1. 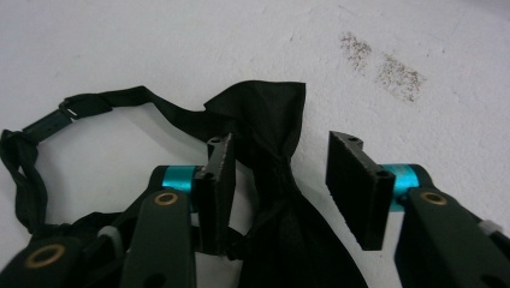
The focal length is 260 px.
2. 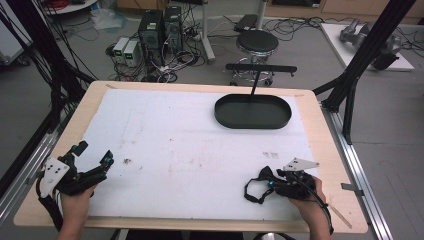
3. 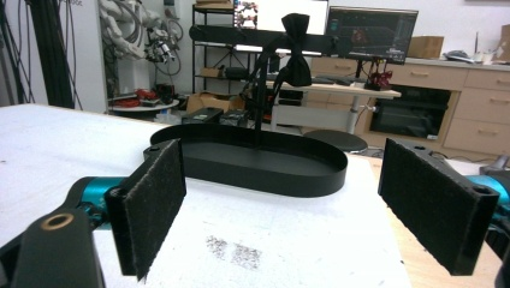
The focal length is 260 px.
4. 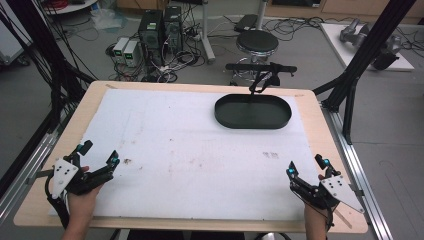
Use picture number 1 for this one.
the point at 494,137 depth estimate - 12.7 centimetres
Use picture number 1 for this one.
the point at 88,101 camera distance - 12.3 centimetres
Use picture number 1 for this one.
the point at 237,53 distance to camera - 14.9 centimetres
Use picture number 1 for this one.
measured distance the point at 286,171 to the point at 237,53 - 8.3 centimetres
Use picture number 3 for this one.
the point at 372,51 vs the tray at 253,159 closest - the tray at 253,159
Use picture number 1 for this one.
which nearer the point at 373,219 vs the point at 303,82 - the point at 373,219
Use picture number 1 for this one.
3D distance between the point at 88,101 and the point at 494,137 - 19.8 centimetres
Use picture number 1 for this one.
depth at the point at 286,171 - 9.7 centimetres
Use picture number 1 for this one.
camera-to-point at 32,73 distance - 13.9 centimetres
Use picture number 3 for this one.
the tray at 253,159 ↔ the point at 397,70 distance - 234.1 centimetres
